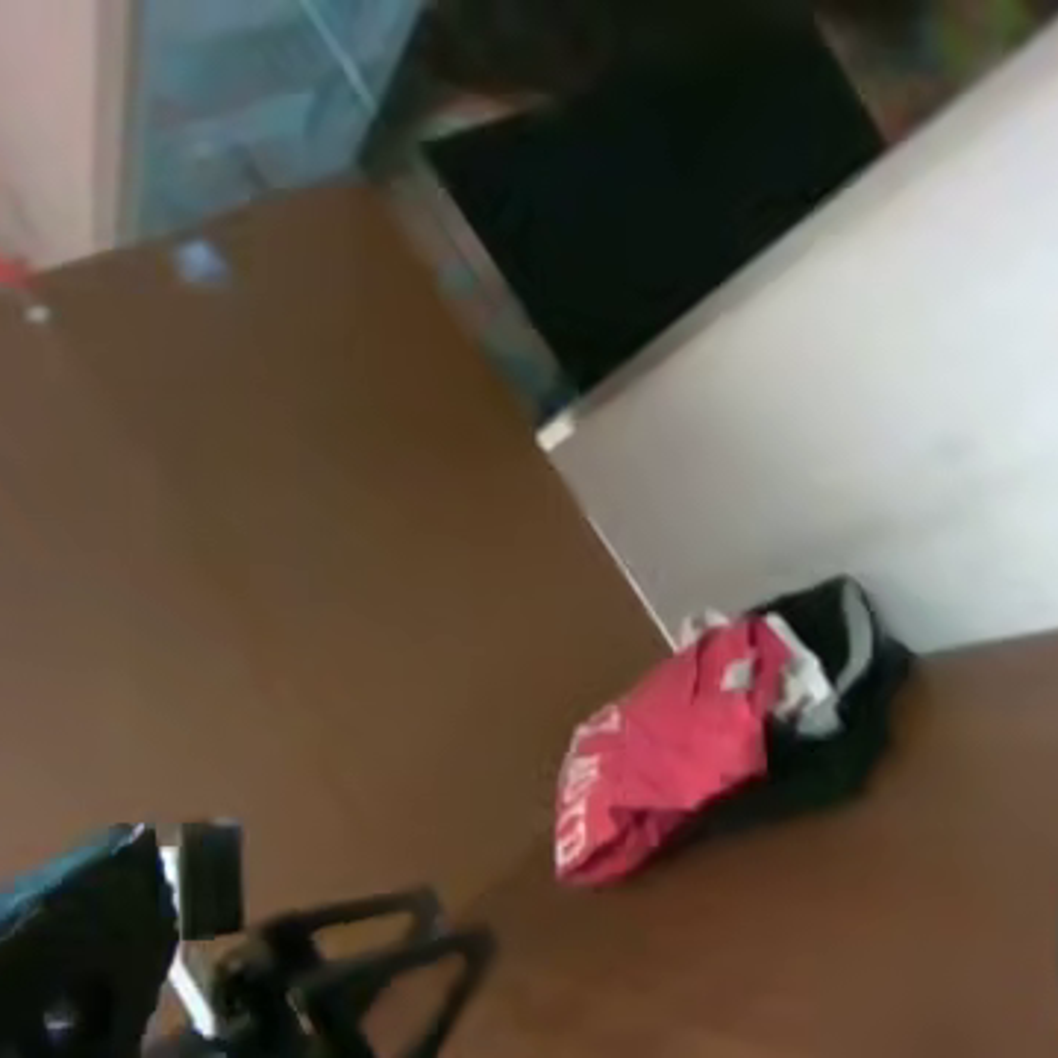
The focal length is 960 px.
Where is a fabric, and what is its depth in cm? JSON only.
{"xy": [668, 747], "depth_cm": 77.5}
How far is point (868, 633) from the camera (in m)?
0.857
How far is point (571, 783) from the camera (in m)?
0.835
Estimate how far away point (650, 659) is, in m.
1.166
